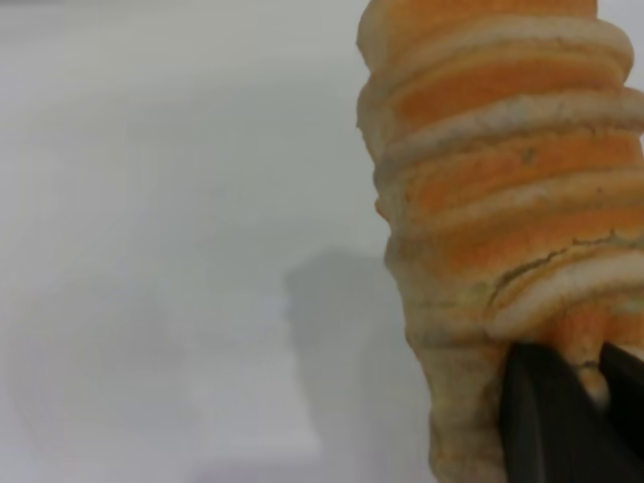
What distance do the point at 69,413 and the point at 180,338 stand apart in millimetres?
47

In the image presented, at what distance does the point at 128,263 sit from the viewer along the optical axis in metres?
0.254

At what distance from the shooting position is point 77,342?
0.785ft

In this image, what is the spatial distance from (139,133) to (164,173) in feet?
0.076

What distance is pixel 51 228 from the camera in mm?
258

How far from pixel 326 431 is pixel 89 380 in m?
0.091

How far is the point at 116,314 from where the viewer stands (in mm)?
245

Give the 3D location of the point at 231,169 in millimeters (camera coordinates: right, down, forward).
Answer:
(-43, -35, 275)

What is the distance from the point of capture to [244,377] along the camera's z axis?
241mm

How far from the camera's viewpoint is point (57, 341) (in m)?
0.239

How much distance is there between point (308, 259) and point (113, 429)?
10.0 cm

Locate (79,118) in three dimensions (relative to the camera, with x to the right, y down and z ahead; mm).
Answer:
(-111, -58, 279)

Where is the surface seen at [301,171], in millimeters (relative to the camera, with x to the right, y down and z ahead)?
(-12, -35, 277)

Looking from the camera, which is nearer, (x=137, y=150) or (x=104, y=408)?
(x=104, y=408)

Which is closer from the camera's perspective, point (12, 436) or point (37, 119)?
point (12, 436)

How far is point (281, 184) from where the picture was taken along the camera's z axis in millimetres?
275

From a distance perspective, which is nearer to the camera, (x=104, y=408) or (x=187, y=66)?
(x=104, y=408)

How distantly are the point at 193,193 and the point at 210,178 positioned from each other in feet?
0.034

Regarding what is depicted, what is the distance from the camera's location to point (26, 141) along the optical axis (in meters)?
0.273

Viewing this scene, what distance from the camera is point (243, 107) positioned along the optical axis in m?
0.285

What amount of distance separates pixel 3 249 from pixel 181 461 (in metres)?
0.114
